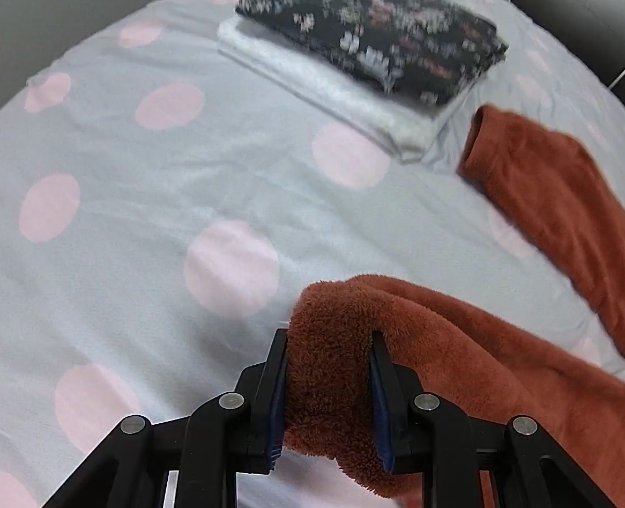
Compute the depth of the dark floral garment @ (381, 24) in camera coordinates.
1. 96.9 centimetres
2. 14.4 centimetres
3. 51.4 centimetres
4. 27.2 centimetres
4.
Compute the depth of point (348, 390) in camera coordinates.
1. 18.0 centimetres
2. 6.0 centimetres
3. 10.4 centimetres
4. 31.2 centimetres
3.
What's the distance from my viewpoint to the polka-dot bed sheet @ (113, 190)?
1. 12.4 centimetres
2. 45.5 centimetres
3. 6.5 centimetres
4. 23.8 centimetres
4.
